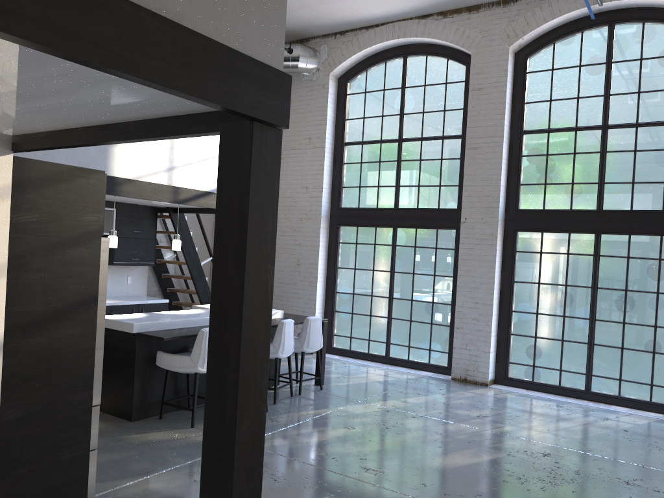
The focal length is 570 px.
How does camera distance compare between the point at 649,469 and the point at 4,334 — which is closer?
the point at 4,334

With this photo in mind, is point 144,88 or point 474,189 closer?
point 144,88

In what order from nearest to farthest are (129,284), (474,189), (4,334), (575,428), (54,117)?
1. (54,117)
2. (4,334)
3. (575,428)
4. (474,189)
5. (129,284)

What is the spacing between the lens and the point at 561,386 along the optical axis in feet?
25.4

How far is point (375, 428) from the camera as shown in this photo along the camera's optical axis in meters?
5.82

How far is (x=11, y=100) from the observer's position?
226 centimetres

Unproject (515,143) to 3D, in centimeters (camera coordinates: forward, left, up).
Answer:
(817, -260, 162)

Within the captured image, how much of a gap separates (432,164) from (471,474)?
5336 mm

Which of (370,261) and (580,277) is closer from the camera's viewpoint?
(580,277)

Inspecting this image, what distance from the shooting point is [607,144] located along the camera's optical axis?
756 centimetres

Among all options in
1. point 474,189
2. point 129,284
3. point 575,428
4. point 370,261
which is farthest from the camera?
point 370,261

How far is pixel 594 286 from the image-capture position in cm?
757

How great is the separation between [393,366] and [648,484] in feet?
15.3

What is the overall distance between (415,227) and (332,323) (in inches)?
87.4

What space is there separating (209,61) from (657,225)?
6986 millimetres

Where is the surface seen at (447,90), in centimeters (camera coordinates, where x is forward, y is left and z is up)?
(883, -177, 257)

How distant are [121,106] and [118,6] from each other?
81cm

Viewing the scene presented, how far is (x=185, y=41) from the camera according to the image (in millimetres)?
1673

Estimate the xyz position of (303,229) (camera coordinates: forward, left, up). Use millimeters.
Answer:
(9906, 486, 483)

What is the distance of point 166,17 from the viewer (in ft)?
5.39

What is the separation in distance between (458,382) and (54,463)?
5.86 meters

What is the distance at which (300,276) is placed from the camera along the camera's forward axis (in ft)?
32.5

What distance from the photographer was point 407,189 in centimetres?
917
